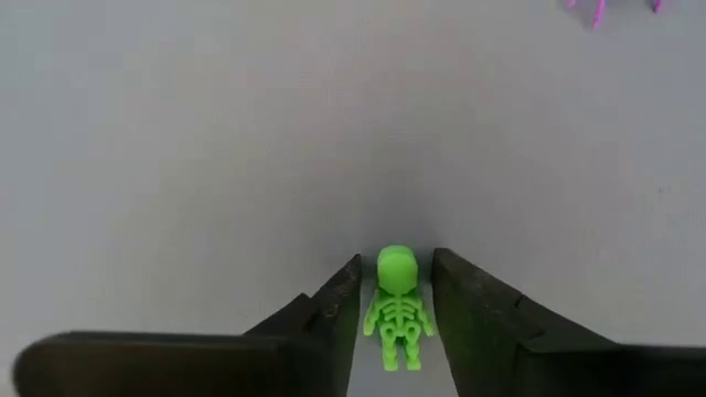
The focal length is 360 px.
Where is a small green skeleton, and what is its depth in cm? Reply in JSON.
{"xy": [395, 310], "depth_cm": 9.7}
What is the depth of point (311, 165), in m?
0.095
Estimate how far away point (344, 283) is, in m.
0.077
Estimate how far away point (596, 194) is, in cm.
9.5
